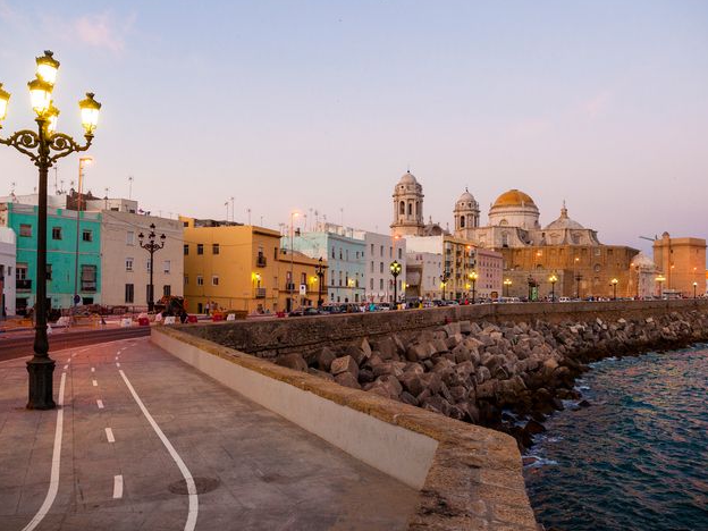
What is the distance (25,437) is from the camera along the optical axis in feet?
33.5

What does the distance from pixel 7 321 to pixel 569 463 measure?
36.5m

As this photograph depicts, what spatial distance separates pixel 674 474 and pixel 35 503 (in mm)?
20453

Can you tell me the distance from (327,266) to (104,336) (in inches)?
1736

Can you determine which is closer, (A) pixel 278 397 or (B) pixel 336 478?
(B) pixel 336 478

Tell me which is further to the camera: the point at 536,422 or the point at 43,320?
the point at 536,422

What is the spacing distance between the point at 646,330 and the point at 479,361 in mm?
45006

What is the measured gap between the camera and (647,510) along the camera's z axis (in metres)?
17.2

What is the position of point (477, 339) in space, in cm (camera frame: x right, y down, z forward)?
(857, 518, 4073)

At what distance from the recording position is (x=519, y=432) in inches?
929

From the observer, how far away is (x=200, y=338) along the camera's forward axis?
22904 mm

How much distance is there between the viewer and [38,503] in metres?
7.19

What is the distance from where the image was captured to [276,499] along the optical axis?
7354 mm

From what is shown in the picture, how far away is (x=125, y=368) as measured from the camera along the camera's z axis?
763 inches

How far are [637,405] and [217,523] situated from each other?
30.9 meters

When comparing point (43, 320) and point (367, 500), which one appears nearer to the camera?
point (367, 500)

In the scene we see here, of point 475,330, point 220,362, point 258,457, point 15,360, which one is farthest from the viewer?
point 475,330

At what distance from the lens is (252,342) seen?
91.1 feet

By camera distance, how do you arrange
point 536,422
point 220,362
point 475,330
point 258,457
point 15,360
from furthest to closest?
point 475,330 → point 536,422 → point 15,360 → point 220,362 → point 258,457

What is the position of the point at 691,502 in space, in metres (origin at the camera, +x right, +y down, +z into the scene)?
(10.27, 7.20, 17.91)

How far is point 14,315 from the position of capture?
149 feet

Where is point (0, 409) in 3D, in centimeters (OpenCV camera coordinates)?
(-763, 310, 1255)

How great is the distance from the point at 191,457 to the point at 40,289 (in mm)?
5992
